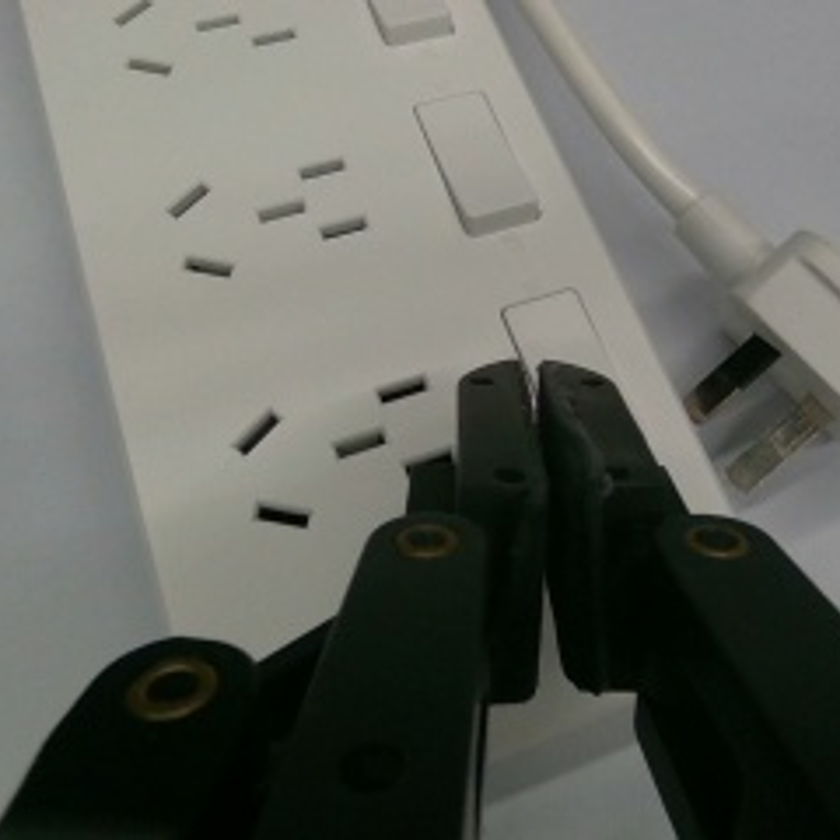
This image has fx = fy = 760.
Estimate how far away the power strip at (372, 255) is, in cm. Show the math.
Physical span ≈ 8.3 cm
Edges: (104, 340), (571, 193)
Span in the image = √((571 - 104)² + (340 - 193)²) = 490 px
Distance = focal length · physical span / span in the image = 760 · 8.3 / 490 = 12.9 cm
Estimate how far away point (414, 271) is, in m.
0.129
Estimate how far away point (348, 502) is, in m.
0.115
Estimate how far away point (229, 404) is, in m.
0.119
